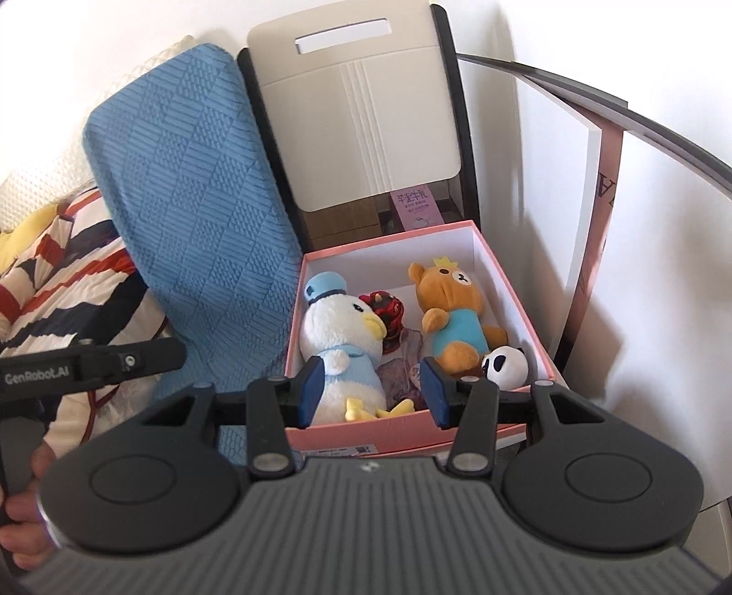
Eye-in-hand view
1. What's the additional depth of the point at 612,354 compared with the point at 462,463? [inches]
About 12.9in
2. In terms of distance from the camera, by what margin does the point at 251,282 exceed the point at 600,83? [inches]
About 11.9in
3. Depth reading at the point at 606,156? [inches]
About 12.5in
